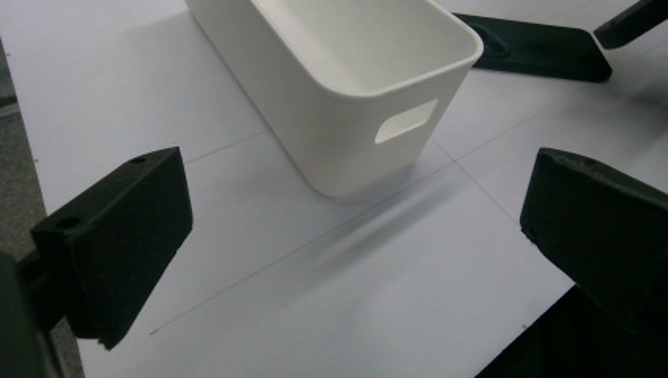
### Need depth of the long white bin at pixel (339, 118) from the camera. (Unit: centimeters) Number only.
15.5

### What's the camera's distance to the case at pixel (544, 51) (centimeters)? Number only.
33.2

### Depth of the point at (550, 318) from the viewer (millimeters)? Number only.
195

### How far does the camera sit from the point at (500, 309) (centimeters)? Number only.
19.5

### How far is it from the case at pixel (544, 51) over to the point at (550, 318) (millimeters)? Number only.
263

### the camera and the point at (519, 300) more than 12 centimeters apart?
yes

